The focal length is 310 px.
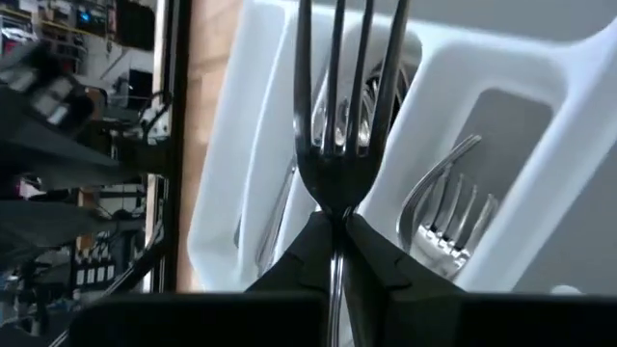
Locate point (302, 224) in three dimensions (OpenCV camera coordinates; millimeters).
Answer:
(-4, 37, 232)

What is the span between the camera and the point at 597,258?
0.422 feet

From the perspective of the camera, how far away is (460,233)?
0.157 m

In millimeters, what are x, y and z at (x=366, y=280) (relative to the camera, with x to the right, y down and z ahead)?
(14, 25, 73)

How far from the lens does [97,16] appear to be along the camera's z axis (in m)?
3.207

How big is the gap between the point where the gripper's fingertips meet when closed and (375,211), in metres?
0.064

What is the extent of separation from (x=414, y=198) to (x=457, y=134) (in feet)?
0.130

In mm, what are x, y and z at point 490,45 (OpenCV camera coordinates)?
(73, -52, 124)

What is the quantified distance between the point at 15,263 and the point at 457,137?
0.745 feet

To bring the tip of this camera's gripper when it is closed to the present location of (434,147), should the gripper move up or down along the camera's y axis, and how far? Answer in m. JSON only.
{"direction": "up", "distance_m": 0.032}

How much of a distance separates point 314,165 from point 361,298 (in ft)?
0.131

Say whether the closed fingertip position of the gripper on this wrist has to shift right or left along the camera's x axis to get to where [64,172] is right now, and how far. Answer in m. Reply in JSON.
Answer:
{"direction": "left", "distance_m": 0.141}

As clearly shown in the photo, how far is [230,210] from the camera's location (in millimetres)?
339

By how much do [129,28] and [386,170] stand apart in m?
3.287

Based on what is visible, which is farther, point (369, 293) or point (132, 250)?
point (132, 250)

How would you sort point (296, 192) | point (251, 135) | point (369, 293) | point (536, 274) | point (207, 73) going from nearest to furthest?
point (369, 293), point (536, 274), point (296, 192), point (251, 135), point (207, 73)

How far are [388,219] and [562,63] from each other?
9.9 cm

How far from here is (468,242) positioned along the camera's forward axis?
0.154 m

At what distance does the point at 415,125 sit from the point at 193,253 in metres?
0.272

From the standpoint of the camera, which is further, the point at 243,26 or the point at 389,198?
the point at 243,26

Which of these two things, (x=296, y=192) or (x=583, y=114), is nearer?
(x=583, y=114)

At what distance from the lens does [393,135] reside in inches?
6.12

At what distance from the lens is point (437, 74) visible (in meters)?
0.144

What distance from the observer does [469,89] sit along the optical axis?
14.9cm

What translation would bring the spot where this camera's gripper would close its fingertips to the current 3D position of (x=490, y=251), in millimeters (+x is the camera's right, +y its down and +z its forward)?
(64, 13, 18)

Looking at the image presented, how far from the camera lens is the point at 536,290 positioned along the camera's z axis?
14.3 centimetres

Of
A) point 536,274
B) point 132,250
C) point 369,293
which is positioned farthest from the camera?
point 132,250
